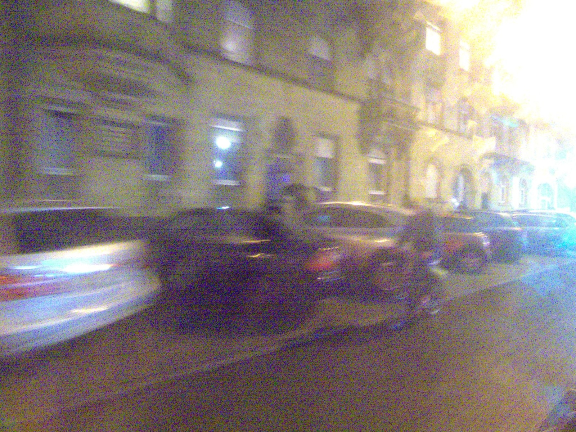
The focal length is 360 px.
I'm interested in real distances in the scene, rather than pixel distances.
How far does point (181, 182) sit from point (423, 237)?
7228 millimetres

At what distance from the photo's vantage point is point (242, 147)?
1166 centimetres

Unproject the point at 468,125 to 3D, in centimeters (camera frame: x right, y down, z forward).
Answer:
(1084, -523, 2117)

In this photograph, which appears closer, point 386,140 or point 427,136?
point 386,140

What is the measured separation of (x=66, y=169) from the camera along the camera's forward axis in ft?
28.7

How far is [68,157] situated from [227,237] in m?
5.96

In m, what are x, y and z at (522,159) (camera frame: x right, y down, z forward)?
(15.40, -3.56, 23.13)

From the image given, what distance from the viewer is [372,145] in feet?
48.4

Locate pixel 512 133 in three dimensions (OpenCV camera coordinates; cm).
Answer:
(1567, -555, 2454)

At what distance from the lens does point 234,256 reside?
4898 millimetres

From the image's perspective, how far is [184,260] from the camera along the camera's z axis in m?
5.12

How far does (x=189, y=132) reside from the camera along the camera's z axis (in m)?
10.3

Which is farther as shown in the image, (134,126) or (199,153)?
(199,153)

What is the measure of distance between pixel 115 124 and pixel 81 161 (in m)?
1.22

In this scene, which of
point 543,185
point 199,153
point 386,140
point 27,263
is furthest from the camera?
point 543,185

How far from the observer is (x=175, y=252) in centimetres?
521

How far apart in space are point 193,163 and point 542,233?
12.0 meters

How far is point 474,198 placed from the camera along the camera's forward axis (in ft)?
70.8

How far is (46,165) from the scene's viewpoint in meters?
8.52

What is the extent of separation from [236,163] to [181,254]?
7.30m

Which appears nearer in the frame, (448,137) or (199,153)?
(199,153)

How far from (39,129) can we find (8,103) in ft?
2.40

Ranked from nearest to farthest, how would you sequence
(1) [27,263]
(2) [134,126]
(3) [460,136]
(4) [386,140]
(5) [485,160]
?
(1) [27,263], (2) [134,126], (4) [386,140], (3) [460,136], (5) [485,160]
